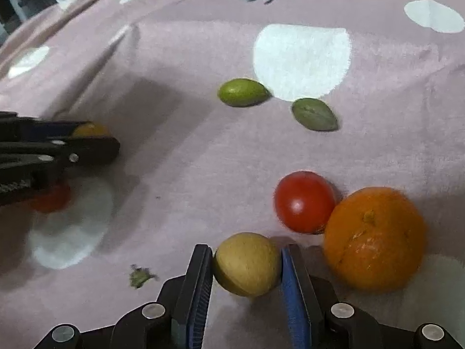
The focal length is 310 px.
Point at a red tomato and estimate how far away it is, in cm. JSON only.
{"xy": [304, 201], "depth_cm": 13.3}
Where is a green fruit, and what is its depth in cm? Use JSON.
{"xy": [241, 91], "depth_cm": 19.7}
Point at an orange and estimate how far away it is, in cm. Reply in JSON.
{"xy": [376, 232], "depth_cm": 10.5}
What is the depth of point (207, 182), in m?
0.174
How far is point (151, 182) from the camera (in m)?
0.181
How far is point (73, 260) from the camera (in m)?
0.158
